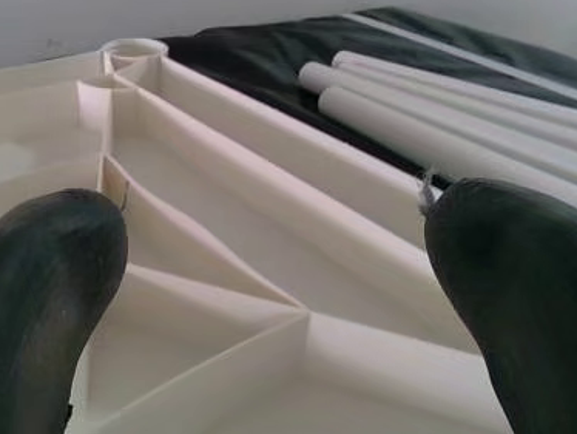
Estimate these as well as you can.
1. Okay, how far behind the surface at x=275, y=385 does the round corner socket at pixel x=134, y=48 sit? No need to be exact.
298 mm
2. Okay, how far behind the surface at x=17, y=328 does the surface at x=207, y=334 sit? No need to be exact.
184 mm
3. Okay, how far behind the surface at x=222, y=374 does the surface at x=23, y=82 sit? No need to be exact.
228 mm
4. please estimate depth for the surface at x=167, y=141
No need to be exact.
414 mm
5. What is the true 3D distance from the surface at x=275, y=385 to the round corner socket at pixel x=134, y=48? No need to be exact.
385 mm
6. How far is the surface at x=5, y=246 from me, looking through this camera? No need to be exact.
70 mm
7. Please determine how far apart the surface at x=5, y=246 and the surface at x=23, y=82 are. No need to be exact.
428 mm
